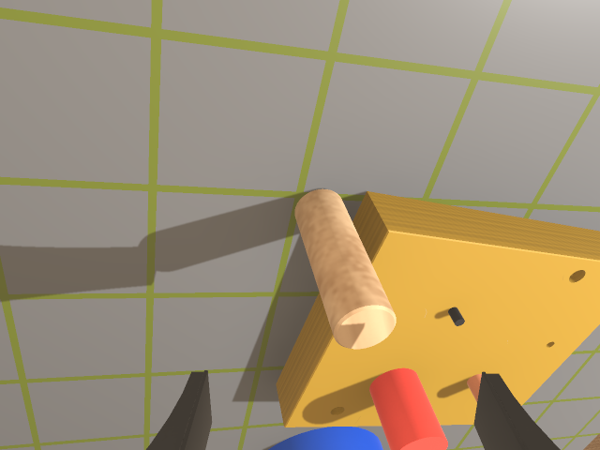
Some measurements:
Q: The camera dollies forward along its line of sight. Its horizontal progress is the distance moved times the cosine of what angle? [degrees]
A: 50°.
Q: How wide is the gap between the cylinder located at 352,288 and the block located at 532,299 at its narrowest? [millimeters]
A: 7 millimetres.
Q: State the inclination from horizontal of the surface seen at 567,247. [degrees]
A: 90°.
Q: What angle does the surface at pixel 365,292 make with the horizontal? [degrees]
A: 90°.
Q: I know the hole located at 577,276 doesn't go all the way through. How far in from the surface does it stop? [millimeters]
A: 3 millimetres.
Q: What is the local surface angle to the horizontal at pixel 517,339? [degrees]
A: 0°.
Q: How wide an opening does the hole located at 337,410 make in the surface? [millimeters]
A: 7 millimetres.
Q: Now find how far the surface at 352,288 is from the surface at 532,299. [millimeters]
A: 114 millimetres.
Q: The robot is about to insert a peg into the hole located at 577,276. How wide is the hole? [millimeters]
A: 8 millimetres.
